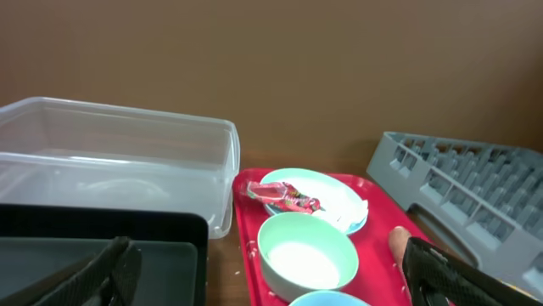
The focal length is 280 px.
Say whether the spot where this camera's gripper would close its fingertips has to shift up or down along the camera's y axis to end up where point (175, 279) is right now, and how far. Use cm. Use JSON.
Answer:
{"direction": "down", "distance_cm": 10.4}

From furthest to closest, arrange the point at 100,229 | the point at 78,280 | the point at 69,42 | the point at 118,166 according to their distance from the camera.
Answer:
1. the point at 69,42
2. the point at 100,229
3. the point at 118,166
4. the point at 78,280

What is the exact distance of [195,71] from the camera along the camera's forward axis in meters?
0.547

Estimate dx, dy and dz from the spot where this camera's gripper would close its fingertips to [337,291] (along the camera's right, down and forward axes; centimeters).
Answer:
(6.8, 10.8, 18.7)

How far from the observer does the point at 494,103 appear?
0.695 m

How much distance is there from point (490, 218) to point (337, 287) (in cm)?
27.0

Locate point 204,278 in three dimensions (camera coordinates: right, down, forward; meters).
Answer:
(-0.067, 0.124, 0.275)

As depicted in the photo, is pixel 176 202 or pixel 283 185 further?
pixel 283 185

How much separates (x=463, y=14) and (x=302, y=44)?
0.355m

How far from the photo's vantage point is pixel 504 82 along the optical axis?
2.203 feet

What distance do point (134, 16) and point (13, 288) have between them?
0.436 metres

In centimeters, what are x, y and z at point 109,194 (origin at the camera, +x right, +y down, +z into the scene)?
(-18.8, 4.6, 31.5)

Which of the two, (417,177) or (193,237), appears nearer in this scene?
(193,237)

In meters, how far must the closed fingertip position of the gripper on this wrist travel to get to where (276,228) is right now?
0.275

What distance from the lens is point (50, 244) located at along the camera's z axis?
1.017ft

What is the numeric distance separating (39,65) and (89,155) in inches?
7.98

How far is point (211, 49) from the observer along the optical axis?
1.748 feet

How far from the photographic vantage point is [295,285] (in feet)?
0.908

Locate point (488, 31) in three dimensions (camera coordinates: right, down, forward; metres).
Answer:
(0.481, -0.273, 0.605)

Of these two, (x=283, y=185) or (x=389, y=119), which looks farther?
(x=389, y=119)

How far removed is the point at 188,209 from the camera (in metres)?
0.348

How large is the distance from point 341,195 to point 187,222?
11.38 inches

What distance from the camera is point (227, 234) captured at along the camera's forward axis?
0.382 metres

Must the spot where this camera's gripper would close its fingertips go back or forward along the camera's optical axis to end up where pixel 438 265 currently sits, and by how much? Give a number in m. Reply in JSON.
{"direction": "back", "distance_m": 0.020}

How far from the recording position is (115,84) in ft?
1.750

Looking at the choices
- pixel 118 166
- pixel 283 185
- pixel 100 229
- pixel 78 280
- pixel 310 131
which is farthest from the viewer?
pixel 310 131

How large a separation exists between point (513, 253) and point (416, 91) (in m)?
0.403
